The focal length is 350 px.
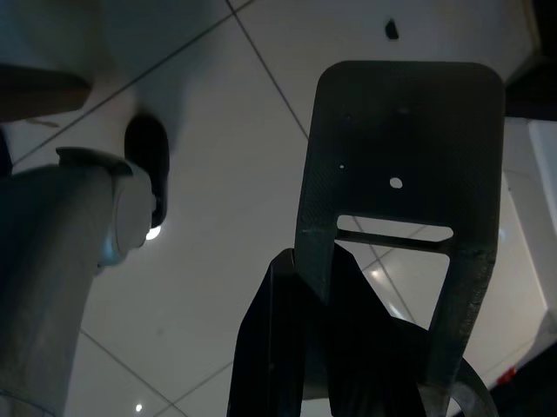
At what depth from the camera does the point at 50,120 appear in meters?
0.561

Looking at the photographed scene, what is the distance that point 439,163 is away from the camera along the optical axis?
0.231 feet

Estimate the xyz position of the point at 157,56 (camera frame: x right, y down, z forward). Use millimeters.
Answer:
(-197, -242, 570)

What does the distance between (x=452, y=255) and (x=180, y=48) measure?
60.4 cm

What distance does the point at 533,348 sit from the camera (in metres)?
0.936

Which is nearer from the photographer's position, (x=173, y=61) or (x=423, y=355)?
(x=423, y=355)

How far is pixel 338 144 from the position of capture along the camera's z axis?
75mm

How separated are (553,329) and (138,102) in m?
1.146

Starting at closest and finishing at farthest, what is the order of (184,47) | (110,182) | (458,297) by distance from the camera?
(458,297) < (110,182) < (184,47)

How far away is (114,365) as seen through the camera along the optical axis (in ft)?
2.347

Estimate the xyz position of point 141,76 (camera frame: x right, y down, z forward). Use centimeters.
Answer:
(-22.7, -21.0, 57.6)

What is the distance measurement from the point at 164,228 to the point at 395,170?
2.059 ft

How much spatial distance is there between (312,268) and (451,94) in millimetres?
47

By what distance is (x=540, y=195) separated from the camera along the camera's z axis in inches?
28.50

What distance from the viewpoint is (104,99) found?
573mm

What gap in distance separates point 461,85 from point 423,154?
0.018m

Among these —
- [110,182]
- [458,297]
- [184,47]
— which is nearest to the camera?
[458,297]

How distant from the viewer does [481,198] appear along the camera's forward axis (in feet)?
0.221

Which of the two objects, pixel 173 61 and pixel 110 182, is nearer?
pixel 110 182

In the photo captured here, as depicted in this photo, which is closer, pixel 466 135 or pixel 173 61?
pixel 466 135

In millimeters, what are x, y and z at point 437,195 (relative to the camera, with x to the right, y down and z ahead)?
(31, -2, 69)

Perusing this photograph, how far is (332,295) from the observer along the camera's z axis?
0.076 metres
